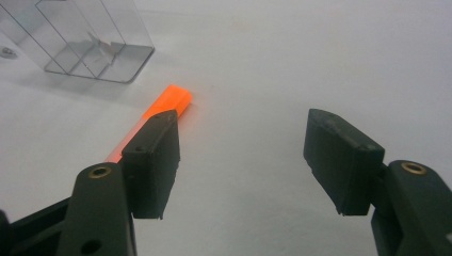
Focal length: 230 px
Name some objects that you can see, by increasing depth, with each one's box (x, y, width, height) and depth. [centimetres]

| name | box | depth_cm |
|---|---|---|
| small metal object | [401, 162, 26, 13] | 7.8 |
| orange marker | [104, 84, 88, 79] | 19.4 |
| clear plastic holder | [0, 0, 155, 82] | 19.4 |

